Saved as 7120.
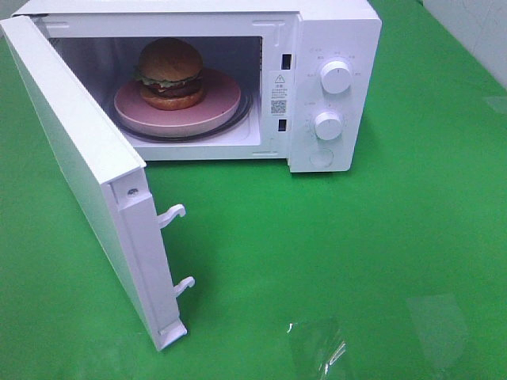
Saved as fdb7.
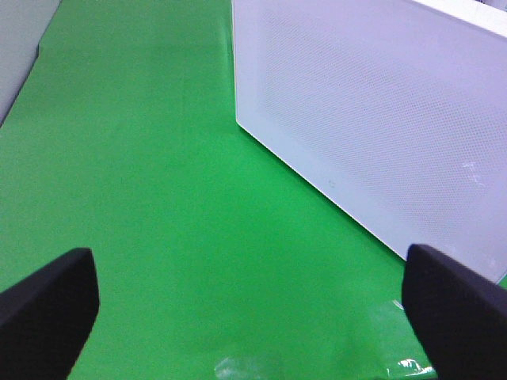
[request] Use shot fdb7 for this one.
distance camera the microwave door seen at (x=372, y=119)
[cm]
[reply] About 35 centimetres.
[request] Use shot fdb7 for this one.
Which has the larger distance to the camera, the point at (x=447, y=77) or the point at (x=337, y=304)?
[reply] My answer is the point at (x=337, y=304).
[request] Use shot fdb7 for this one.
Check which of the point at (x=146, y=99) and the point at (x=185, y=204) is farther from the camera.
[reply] The point at (x=146, y=99), by depth.
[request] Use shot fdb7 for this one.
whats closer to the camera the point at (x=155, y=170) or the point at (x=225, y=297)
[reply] The point at (x=225, y=297) sits closer.
